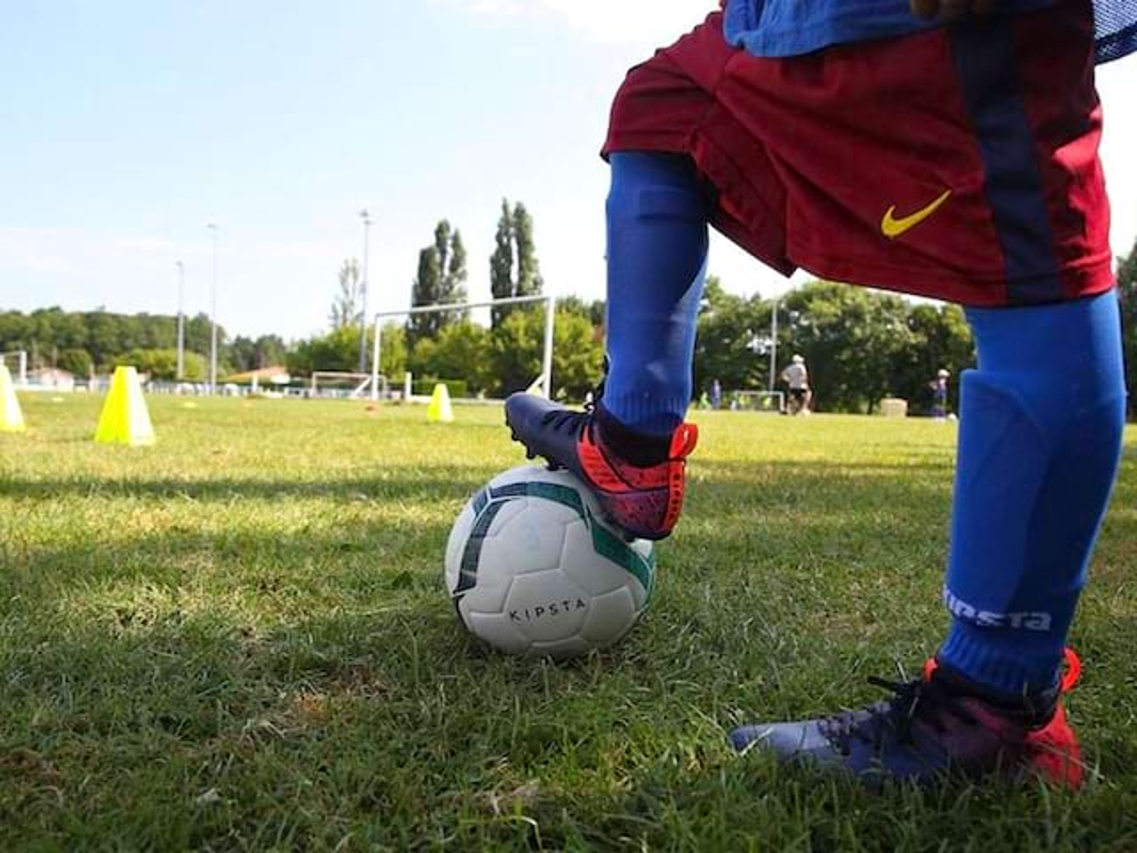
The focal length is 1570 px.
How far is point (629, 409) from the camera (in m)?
1.505
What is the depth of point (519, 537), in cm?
159.3
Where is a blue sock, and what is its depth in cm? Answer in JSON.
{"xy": [1031, 486], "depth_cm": 121.2}
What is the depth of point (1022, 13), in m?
1.197
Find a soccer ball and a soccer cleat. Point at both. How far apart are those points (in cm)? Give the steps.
Soccer ball: pixel (544, 567), depth ≈ 157.7 cm
Soccer cleat: pixel (937, 734), depth ≈ 125.3 cm
Difference in the image plane ≈ 33.6 cm
Depth difference = 157.7 - 125.3 = 32.4 cm
Straight-line distance = √(difference in the image plane² + depth difference²) = √(33.6² + 32.4²) = 46.7 cm
